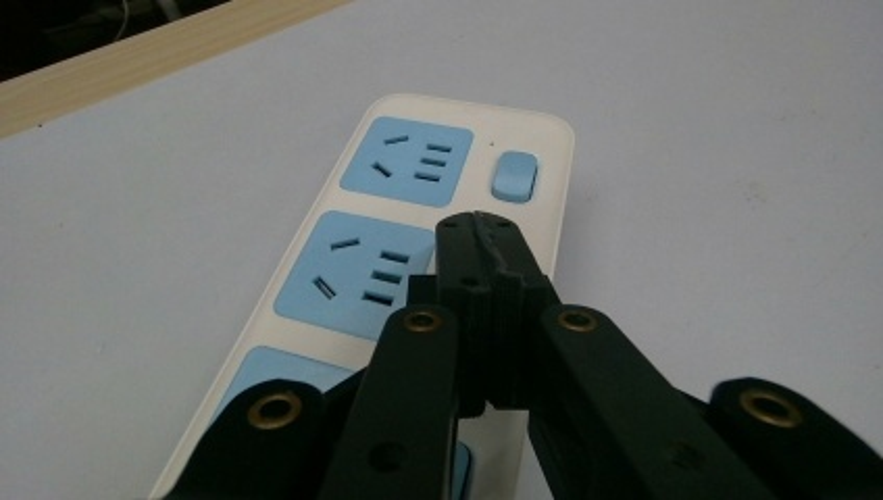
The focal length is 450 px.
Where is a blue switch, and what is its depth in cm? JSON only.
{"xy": [517, 163], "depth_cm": 13.4}
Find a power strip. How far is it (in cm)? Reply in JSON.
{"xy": [442, 159], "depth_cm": 13.8}
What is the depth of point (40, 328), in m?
0.146
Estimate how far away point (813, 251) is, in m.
0.148
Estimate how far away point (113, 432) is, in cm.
12.5
